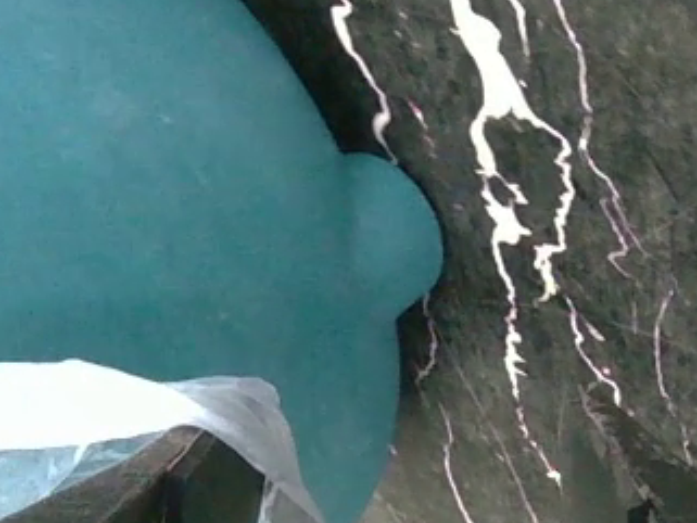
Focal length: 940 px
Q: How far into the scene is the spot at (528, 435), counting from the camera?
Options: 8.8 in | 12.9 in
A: 8.8 in
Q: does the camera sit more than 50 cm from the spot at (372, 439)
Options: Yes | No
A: No
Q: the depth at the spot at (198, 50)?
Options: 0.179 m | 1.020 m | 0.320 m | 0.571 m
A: 0.179 m
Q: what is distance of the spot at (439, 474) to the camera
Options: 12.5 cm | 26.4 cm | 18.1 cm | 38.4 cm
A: 26.4 cm
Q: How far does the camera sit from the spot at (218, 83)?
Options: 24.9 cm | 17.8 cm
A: 17.8 cm
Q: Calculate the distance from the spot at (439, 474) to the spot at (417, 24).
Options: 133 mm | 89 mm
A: 133 mm
